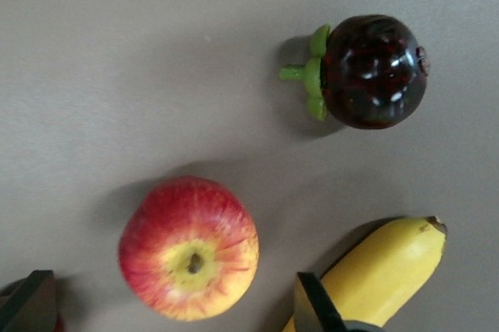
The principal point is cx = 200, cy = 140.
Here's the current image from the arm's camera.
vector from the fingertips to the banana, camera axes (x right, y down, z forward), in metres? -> (0.113, 0.017, 0.069)
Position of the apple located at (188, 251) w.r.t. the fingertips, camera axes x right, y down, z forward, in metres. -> (0.005, -0.008, 0.035)
